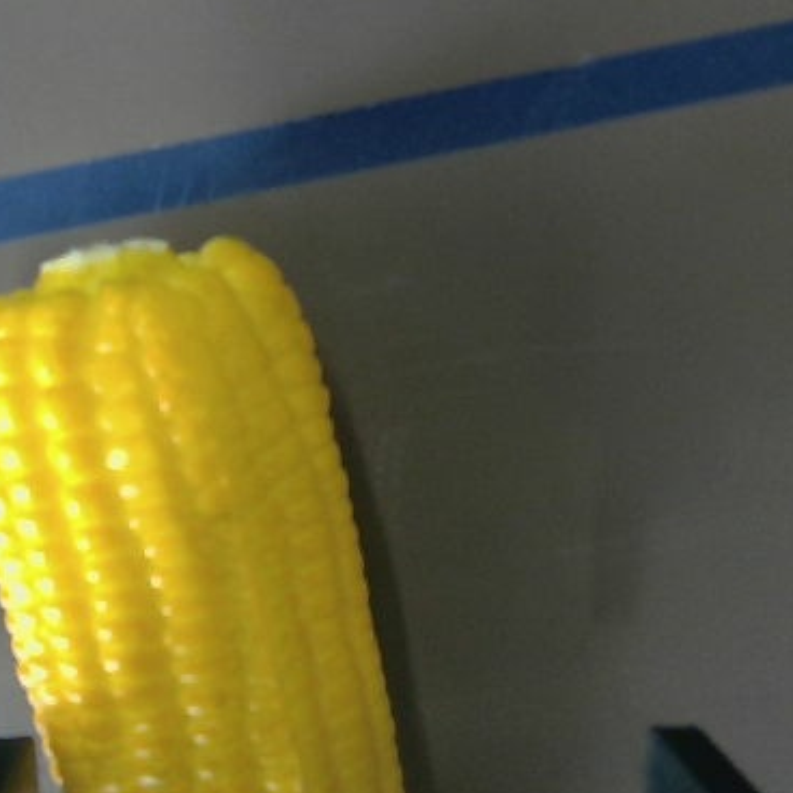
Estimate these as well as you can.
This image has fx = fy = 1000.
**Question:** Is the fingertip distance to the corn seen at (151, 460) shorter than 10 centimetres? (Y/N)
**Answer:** Y

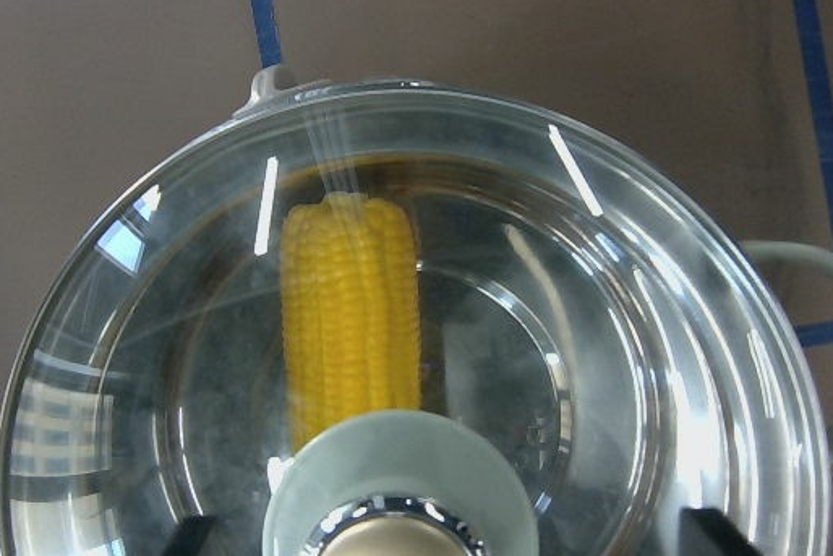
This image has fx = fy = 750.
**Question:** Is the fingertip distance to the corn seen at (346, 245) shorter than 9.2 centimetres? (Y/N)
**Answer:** N

